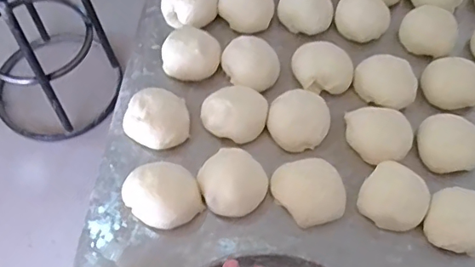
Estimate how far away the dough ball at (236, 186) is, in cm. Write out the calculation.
Edge pixels: (196, 179), (268, 179)
Real size ~ 7.3 cm
Size in pixels = 268 - 196 = 72 px
Focal length ~ 500 px
Depth = focal length * real size / size in pixels = 500 * 7.3 / 72 = 50.7 cm
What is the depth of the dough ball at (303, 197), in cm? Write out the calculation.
Edge pixels: (270, 190), (346, 191)
Real size ~ 7.6 cm
Size in pixels = sqrt((346 - 270)**2 + (191 - 190)**2) = 76 px
Depth = focal length * real size / size in pixels = 500 * 7.6 / 76 = 50.0 cm
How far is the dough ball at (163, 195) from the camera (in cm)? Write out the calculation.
Edge pixels: (121, 196), (201, 196)
Real size ~ 8.0 cm
Size in pixels = 201 - 121 = 80 px
Depth = focal length * real size / size in pixels = 500 * 8.0 / 80 = 50.0 cm
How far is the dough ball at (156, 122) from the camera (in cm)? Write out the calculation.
Edge pixels: (122, 121), (190, 121)
Real size ~ 7.2 cm
Size in pixels = 190 - 122 = 68 px
Depth = focal length * real size / size in pixels = 500 * 7.2 / 68 = 52.9 cm
